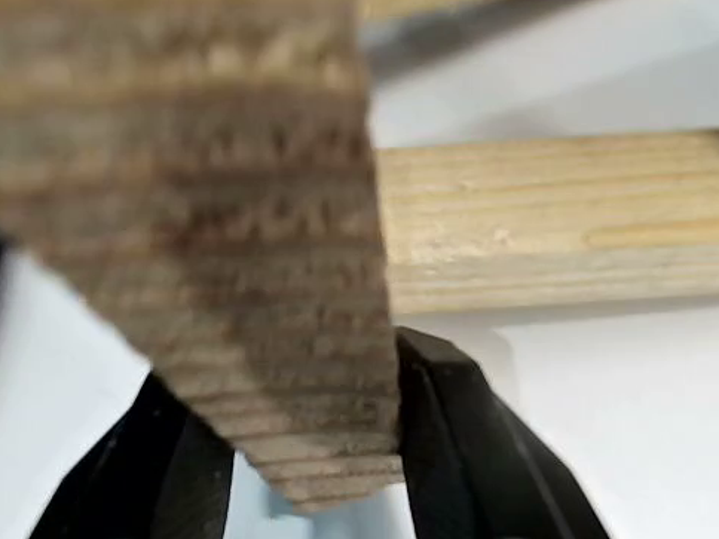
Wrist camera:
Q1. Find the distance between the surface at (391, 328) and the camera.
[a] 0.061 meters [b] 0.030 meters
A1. a

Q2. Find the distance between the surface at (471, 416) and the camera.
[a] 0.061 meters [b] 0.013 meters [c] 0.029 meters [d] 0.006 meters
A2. a

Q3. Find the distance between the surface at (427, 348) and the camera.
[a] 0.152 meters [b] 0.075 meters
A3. b

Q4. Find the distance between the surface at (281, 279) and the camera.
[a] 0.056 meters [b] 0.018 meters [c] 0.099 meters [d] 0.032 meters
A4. a

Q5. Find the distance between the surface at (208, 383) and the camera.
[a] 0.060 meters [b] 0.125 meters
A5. a

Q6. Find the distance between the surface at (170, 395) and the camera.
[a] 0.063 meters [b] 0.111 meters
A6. a

